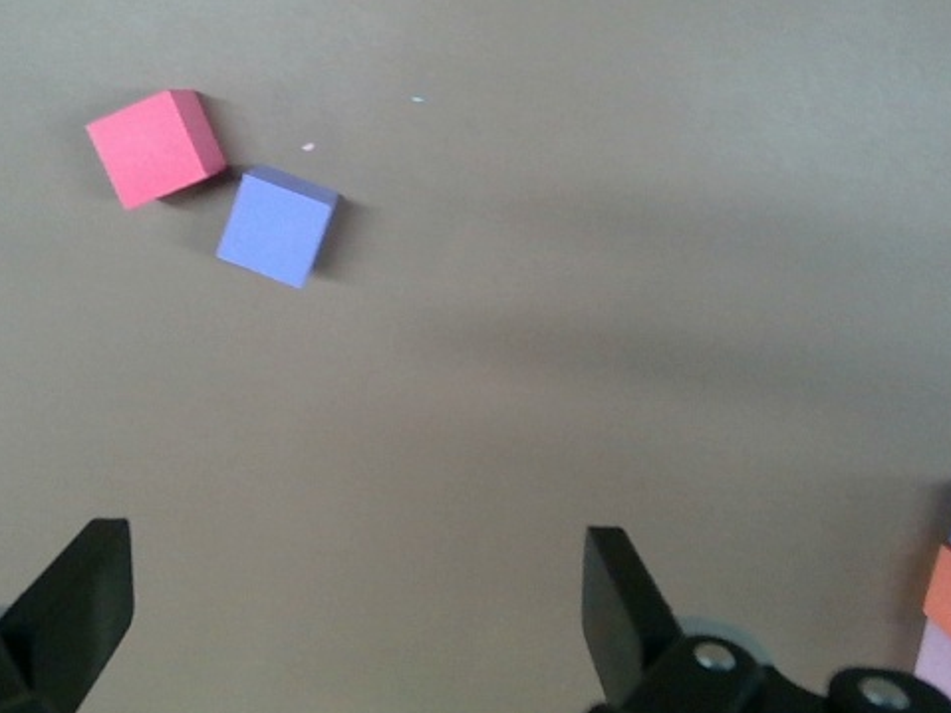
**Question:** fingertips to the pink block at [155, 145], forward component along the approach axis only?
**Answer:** I'd say 33.7 centimetres.

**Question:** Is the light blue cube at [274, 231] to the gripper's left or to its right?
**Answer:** left

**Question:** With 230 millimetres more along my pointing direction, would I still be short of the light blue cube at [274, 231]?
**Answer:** Yes

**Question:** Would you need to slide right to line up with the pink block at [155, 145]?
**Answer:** No

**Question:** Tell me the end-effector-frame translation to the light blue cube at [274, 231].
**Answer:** It's 7.6 centimetres to the left, 6.1 centimetres up and 34.2 centimetres forward in the gripper's frame.

